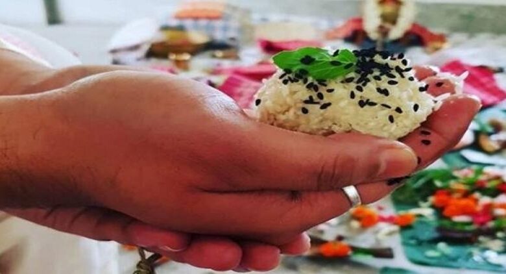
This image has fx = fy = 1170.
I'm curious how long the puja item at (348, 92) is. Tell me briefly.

Maybe 90 millimeters.

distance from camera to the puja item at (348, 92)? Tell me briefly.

Maybe 520 millimeters.

